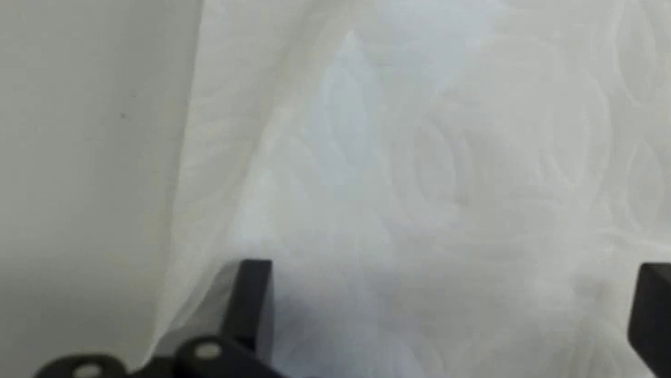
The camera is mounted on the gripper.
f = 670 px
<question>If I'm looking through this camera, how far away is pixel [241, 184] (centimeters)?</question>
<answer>Roughly 18.0 cm from the viewpoint.</answer>
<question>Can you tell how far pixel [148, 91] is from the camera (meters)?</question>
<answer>I'd say 0.176 m.</answer>
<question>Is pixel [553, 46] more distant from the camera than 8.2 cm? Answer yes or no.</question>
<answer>yes</answer>
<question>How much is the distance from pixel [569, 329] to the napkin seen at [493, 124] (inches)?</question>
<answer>It's about 2.6 in.</answer>
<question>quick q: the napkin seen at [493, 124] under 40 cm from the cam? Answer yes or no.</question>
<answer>yes</answer>
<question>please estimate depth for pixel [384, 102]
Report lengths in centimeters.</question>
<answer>Estimated at 17.8 cm.</answer>
